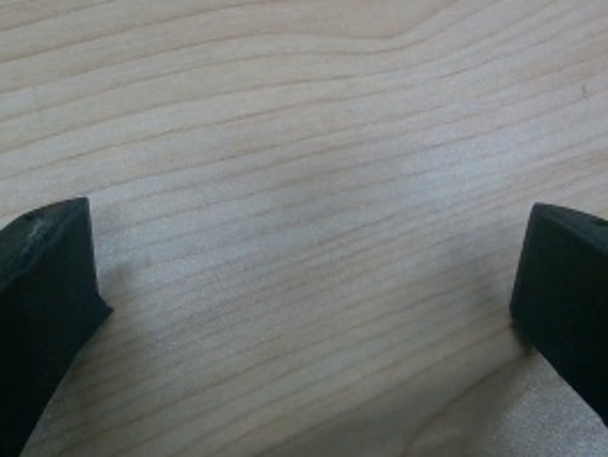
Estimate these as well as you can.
Input: Which is nearer to us in this shot, the spot at column 168, row 366 or the spot at column 24, row 106?
Output: the spot at column 168, row 366
Input: The spot at column 24, row 106 and the spot at column 411, row 453: distance?
Output: about 11 centimeters
Input: Which is farther away in this picture, the spot at column 411, row 453 or the spot at column 434, row 90?
Output: the spot at column 434, row 90
